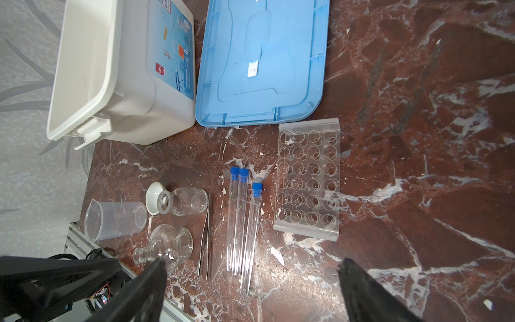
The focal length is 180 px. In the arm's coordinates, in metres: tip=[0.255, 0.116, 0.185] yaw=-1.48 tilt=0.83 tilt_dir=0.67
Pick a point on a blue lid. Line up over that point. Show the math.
Blue lid: pixel (261, 63)
Where the gripper would land: (315, 226)
Error right in the picture ≈ -0.070 m
Error up in the picture ≈ 0.250 m
Picture right, in the arm's axes = (cos(yaw), sin(yaw)) = (cos(-1.48), sin(-1.48)) = (0.091, -0.996)
Picture up, in the arm's axes = (-sin(yaw), cos(yaw)) = (0.996, 0.091)
Move = error right × picture right + error up × picture up = -0.070 × (0.091, -0.996) + 0.250 × (0.996, 0.091) = (0.243, 0.092) m
Goal = tip + move = (0.255, 0.116) + (0.243, 0.092) = (0.498, 0.208) m
Distance to move = √(0.243² + 0.092²) = 0.260 m
Already lined up (within 0.02 m)? 0.260 ≥ 0.02, so no
